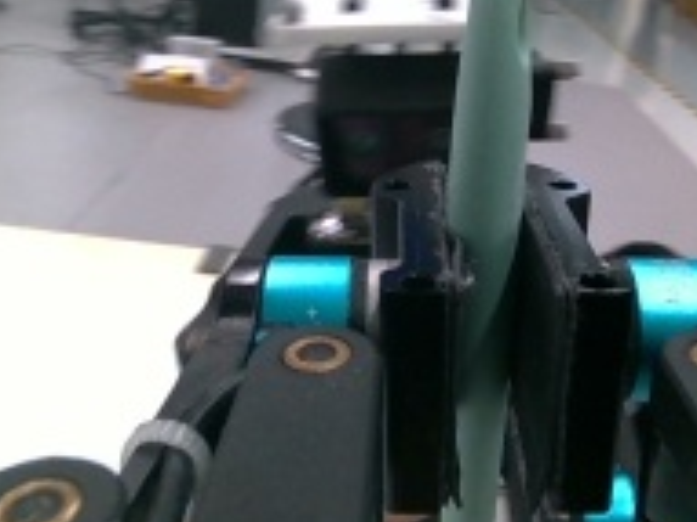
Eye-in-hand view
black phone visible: False.
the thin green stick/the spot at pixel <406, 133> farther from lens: The spot at pixel <406, 133>.
